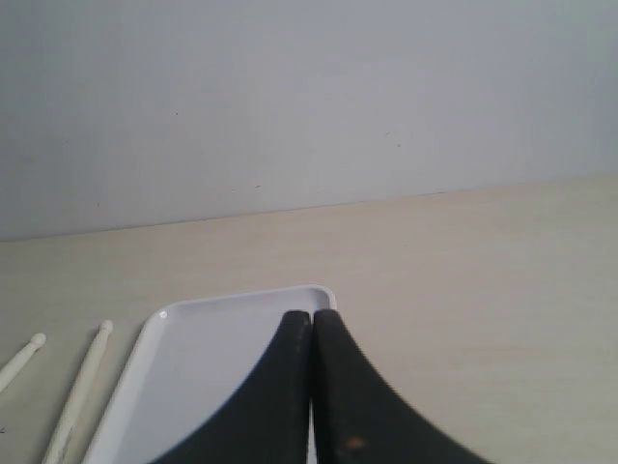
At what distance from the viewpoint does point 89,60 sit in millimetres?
615

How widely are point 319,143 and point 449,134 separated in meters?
0.176

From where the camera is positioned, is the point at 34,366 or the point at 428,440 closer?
the point at 428,440

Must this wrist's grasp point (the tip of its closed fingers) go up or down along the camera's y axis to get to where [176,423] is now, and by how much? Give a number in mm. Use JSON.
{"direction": "down", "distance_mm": 128}

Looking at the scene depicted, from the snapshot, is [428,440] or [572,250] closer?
[428,440]

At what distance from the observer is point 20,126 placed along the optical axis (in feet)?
2.174

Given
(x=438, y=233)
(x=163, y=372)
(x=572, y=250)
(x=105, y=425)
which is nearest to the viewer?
(x=105, y=425)

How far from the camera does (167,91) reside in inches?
24.84

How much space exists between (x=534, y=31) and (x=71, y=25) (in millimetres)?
565

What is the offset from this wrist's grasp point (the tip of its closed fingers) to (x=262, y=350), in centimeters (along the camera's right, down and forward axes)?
(-4.3, 9.1, 30.9)

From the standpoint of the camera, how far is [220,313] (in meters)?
0.490

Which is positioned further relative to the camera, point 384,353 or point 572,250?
point 572,250

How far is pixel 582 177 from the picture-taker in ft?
2.212

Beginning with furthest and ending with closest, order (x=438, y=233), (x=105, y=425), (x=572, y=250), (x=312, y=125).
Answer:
(x=312, y=125), (x=438, y=233), (x=572, y=250), (x=105, y=425)

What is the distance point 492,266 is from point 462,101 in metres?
0.234

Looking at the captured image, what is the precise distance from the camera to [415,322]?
1.433ft

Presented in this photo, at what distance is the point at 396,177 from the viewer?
0.679 metres

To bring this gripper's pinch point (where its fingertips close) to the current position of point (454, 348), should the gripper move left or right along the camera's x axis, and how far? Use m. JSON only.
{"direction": "right", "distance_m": 0.121}

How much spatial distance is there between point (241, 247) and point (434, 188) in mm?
287

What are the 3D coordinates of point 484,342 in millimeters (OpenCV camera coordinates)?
(148, 110, 403)

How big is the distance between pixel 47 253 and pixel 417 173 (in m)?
0.540

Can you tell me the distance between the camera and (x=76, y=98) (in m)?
0.641

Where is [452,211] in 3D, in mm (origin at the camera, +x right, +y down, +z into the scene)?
(192, -1, 632)

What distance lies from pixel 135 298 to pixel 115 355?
9.6cm

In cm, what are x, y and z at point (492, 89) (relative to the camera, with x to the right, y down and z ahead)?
(23.7, -15.7, 61.4)

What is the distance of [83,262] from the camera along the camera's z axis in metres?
0.646

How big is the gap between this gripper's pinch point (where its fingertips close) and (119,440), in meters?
0.310
